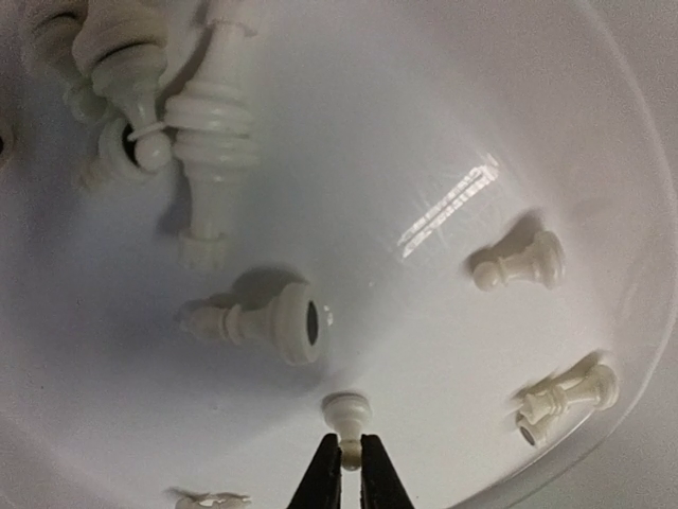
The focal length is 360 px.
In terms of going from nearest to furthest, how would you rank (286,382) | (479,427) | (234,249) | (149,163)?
1. (149,163)
2. (234,249)
3. (286,382)
4. (479,427)

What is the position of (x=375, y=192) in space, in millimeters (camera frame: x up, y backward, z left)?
(16, -79, -6)

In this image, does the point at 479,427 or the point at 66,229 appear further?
the point at 479,427

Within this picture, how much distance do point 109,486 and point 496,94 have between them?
230 mm

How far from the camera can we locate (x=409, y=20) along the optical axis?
0.203ft

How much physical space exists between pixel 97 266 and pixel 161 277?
0.065 feet

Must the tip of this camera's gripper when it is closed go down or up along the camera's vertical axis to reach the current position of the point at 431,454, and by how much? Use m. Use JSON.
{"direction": "down", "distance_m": 0.026}

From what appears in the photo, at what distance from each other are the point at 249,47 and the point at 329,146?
0.028 meters

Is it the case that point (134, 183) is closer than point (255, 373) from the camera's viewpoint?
Yes

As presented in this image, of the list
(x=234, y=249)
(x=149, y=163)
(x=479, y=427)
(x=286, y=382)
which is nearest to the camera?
(x=149, y=163)

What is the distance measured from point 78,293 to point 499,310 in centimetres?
12.4

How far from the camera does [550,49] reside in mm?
68

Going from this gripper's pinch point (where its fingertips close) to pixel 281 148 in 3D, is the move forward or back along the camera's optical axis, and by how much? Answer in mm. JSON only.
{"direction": "back", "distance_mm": 21}

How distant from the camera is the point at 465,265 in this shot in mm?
90

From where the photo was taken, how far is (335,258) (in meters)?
0.086

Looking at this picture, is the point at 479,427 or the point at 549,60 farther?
the point at 479,427

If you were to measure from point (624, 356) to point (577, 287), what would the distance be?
0.060 meters

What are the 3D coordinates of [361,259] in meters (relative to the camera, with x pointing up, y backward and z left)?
(0.001, -0.087, -0.003)

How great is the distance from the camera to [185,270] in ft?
0.272

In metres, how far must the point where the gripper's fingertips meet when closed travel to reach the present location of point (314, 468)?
0.022

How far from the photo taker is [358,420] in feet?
0.355

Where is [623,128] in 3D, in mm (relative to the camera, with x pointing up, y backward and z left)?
(40, -78, -81)

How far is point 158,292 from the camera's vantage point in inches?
3.35

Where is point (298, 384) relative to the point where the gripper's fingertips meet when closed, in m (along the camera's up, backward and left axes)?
(0.016, -0.011, 0.017)

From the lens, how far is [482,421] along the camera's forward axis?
125mm

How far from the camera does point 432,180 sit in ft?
0.259
